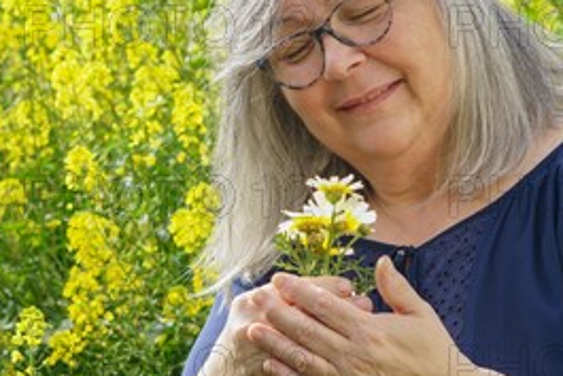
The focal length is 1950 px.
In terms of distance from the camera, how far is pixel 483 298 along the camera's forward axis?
231 centimetres

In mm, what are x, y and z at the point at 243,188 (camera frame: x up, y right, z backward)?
(0, -51, -2575)

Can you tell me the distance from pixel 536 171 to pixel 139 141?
1249 mm

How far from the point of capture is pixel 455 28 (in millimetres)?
2354

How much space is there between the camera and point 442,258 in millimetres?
2373

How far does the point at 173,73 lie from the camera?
145 inches

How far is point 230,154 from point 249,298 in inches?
25.3

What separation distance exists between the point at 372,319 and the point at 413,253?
0.52m

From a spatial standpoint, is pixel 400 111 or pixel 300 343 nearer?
pixel 300 343

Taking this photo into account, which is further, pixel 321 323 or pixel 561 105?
pixel 561 105

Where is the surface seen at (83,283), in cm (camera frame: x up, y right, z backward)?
(-16, -33, -323)

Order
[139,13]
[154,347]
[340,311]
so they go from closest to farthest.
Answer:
[340,311] → [154,347] → [139,13]

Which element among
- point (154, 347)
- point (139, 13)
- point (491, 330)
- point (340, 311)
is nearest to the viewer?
point (340, 311)

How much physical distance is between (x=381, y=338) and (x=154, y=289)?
1518 millimetres

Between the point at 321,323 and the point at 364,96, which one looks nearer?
the point at 321,323

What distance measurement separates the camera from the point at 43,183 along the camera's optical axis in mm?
3841

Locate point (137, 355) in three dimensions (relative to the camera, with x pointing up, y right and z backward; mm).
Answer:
(-285, -246, -3303)

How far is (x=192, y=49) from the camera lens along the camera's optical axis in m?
3.89

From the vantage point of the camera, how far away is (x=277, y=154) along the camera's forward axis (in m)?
2.57

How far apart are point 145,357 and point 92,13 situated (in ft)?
3.33

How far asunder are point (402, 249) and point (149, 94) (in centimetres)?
122

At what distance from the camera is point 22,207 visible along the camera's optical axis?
377 cm

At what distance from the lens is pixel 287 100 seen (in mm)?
2467
